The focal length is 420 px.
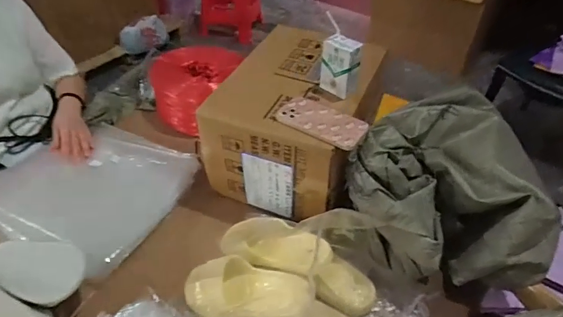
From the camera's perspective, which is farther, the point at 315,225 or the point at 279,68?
the point at 279,68

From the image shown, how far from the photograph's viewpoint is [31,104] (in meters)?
1.074

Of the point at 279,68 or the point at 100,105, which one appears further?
the point at 100,105

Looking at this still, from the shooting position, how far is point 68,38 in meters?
2.025

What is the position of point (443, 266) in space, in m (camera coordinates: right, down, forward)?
(0.320, 0.213, 0.820)

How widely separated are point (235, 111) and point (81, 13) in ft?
5.422

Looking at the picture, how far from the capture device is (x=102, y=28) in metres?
2.102

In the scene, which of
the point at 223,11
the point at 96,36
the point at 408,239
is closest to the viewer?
the point at 408,239

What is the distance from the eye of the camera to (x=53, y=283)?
0.701 m

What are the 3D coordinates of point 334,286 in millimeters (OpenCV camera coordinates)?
(93, 223, 725)

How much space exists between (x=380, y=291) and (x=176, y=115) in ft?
2.196

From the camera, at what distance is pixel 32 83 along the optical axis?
1.100 metres

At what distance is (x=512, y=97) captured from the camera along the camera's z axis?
2.059 metres

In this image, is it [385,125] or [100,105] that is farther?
[100,105]

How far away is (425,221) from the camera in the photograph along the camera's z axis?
2.326 ft

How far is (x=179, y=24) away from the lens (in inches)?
93.06

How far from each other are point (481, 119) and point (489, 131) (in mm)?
27

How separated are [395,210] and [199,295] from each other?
350mm

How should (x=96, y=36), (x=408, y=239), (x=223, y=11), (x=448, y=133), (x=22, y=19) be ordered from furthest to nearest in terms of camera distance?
1. (x=223, y=11)
2. (x=96, y=36)
3. (x=22, y=19)
4. (x=448, y=133)
5. (x=408, y=239)

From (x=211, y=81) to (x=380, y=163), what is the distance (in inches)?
21.38

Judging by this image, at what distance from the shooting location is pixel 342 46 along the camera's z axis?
2.414ft

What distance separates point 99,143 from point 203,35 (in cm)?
162.2

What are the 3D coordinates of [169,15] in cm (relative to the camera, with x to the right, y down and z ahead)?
(-62.2, -79.2, 230.3)
